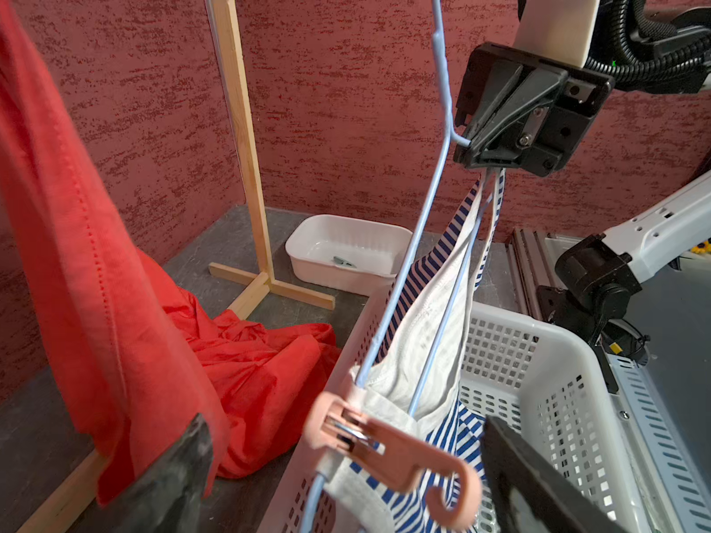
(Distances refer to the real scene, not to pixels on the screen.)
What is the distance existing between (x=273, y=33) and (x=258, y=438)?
2.460 ft

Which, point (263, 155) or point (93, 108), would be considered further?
point (263, 155)

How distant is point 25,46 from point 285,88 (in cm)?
69.5

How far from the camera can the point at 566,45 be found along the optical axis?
0.693 ft

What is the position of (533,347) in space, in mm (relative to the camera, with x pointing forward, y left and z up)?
(384, -223, -95)

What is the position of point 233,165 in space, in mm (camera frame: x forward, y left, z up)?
(814, 337, 260)

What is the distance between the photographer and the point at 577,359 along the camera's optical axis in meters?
0.347

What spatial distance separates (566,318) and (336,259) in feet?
1.359

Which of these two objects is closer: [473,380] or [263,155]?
[473,380]

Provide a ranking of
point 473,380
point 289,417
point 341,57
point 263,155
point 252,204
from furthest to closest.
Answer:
point 263,155 → point 341,57 → point 252,204 → point 473,380 → point 289,417

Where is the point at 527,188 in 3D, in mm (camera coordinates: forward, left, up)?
(701, -395, 169)

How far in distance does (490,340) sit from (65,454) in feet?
1.774

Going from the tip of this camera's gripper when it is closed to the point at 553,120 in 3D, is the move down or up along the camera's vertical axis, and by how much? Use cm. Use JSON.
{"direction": "up", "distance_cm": 15.4}

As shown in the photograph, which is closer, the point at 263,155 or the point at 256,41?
the point at 256,41

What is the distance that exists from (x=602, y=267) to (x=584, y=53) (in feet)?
0.959

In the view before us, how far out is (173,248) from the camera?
0.650m

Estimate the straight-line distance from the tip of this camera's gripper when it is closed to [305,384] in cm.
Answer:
31.5

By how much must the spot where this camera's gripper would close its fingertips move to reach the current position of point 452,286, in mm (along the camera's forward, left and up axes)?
(138, -77, 36)

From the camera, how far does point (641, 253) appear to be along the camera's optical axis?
1.271 feet

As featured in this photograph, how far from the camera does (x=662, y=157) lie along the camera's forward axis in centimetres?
60.5

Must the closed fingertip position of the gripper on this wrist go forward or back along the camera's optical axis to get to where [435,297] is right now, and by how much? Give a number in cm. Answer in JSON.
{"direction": "forward", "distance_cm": 13.0}

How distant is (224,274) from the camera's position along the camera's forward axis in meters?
0.593

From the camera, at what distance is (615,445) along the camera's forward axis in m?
0.271

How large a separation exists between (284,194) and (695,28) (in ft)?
2.644

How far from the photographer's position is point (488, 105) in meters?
0.212

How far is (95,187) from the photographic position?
129mm

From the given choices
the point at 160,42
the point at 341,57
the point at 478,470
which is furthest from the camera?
the point at 341,57
